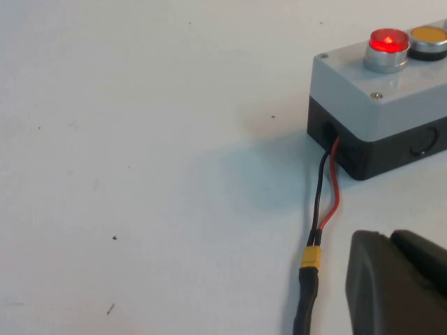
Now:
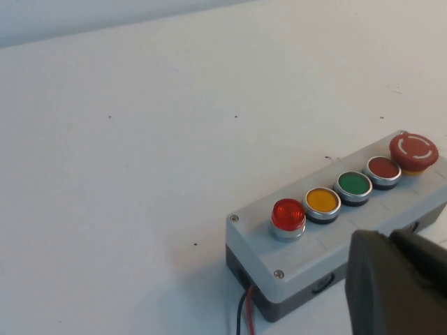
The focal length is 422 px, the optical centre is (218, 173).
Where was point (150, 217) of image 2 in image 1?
[225, 96]
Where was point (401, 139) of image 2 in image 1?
out of view
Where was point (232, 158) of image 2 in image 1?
[316, 54]
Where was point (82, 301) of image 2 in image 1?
[152, 154]
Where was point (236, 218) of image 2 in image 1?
[325, 56]
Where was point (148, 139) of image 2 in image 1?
[226, 40]
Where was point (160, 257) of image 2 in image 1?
[235, 126]
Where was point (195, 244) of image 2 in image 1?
[272, 116]
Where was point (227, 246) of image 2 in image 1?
[311, 98]
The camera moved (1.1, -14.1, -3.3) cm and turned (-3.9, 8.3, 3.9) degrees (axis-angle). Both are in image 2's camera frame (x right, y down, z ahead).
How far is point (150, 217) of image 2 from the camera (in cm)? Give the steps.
Match in image 1: (225, 96)
Lens distortion: small
Corrected for the turn = (225, 96) rotated by (3.9, -8.3, -3.9) degrees = (157, 67)
Disparity in y = 67 − 217 = -150 px
Pixels from centre = 67 − 173 = -106 px
Depth = (focal length × move down − pixels from centre × move ahead) ÷ disparity = (422 × (-14.1) − (-106) × (-3.3)) ÷ (-150) = (-5950.2 − 349.8) ÷ (-150) = -6300 ÷ (-150) = 42.0 cm
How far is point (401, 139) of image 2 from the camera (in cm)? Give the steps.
Match in image 1: out of view, so can't triangulate
Depth by eye ≈ 36.9 cm
